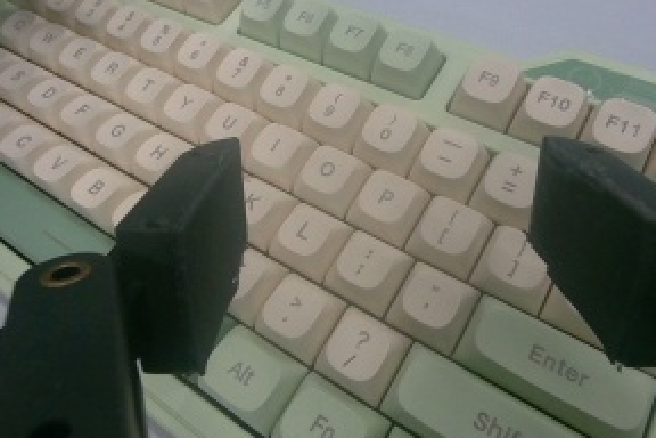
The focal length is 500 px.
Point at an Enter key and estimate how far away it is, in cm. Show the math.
Position in the image: (518, 352)
Edge pixels: (542, 407), (576, 340)
Apparent size = sqrt((576 - 542)**2 + (407 - 340)**2) = 75 px
Actual size ~ 1.7 cm
Distance from the camera = focal length * actual size / apparent size = 500 * 1.7 / 75 = 11.3 cm
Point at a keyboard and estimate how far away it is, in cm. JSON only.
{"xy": [406, 341], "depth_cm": 11.7}
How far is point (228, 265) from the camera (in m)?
0.085
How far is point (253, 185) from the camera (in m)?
0.143
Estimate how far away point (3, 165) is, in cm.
16.5
